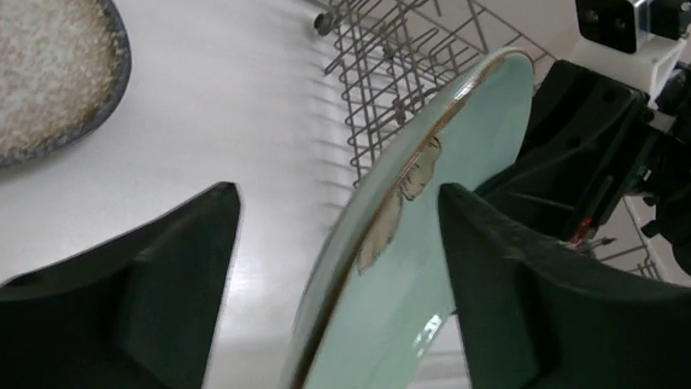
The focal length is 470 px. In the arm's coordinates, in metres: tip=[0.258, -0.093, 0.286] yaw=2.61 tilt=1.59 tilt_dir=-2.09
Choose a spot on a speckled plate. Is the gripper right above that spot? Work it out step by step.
Speckled plate: pixel (28, 48)
Spot straight below the gripper: (337, 191)
Gap right in the picture ≈ -0.131 m
Gap up in the picture ≈ 0.228 m
Picture right, in the arm's axes = (cos(yaw), sin(yaw)) = (cos(2.61), sin(2.61)) = (-0.862, 0.507)
Picture up, in the arm's axes = (-sin(yaw), cos(yaw)) = (-0.507, -0.862)
Move = gap right × picture right + gap up × picture up = -0.131 × (-0.862, 0.507) + 0.228 × (-0.507, -0.862) = (-0.003, -0.263) m
New position = tip + move = (0.258, -0.093) + (-0.003, -0.263) = (0.255, -0.356) m
Distance to move = √((-0.003)² + (-0.263)²) = 0.263 m
Lined up (within 0.02 m)? 0.263 ≥ 0.02, so no
